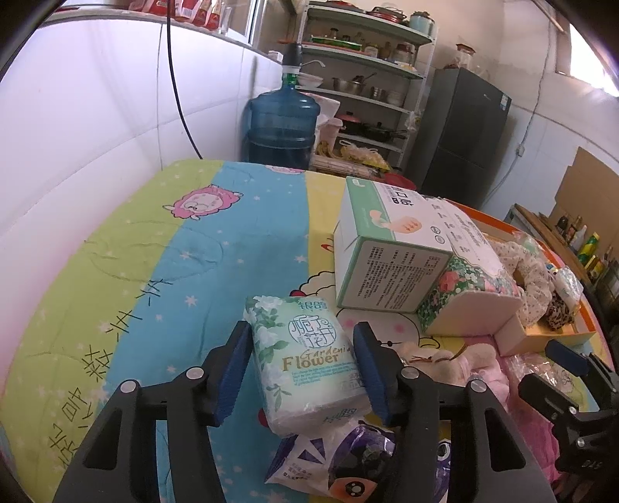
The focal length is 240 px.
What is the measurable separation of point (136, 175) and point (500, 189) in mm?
2380

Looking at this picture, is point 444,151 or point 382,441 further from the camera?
point 444,151

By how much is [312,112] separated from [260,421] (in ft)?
3.013

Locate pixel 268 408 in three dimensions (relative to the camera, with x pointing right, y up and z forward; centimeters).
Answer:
(-1.5, -5.7, 8.3)

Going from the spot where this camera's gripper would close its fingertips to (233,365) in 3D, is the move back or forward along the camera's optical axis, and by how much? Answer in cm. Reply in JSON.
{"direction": "back", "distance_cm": 4.5}

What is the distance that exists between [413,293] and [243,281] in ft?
0.413

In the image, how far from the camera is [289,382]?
8.7 cm

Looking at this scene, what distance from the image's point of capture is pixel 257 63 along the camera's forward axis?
0.666 m

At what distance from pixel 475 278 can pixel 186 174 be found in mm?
366

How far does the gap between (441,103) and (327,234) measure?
6.522ft

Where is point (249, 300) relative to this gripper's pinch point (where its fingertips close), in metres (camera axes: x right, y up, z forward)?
(-0.031, 0.015, 0.001)

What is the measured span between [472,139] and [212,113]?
6.189 feet

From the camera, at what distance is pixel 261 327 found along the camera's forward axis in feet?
0.370

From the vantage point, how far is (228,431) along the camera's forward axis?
99mm

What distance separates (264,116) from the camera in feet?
2.405

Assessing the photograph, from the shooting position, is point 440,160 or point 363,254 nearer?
point 363,254

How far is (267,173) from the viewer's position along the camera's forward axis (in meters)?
0.326

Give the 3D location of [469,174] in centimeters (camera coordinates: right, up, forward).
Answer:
(138.2, 76.2, 156.3)

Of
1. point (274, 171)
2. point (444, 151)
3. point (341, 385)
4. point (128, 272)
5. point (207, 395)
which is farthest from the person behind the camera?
point (444, 151)

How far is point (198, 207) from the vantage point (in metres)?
0.244

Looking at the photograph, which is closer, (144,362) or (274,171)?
(144,362)

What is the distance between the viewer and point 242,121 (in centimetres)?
72.1

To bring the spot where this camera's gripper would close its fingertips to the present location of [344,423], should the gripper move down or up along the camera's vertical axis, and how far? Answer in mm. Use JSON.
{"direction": "down", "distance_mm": 37}

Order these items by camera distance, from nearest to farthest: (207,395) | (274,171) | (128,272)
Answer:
1. (207,395)
2. (128,272)
3. (274,171)

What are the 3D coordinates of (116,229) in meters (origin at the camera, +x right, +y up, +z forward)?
(-0.207, 0.039, 0.200)

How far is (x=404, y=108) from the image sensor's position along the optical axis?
165.8 centimetres

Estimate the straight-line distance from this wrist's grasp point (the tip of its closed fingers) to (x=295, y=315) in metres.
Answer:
0.015
